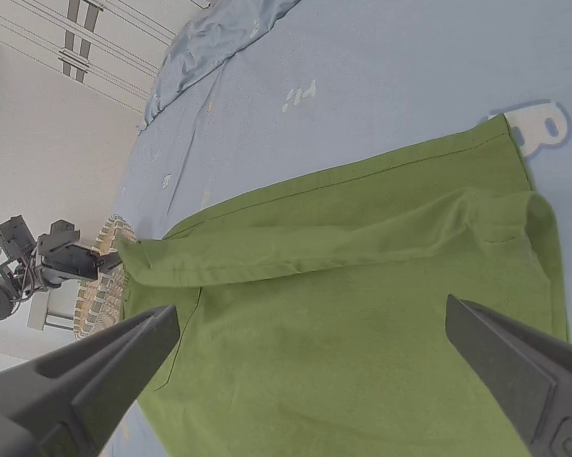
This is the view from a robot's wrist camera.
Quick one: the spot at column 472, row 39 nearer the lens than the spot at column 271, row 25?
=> Yes
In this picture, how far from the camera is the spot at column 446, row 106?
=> 16.3 cm
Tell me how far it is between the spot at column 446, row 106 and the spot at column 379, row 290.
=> 12.7 cm
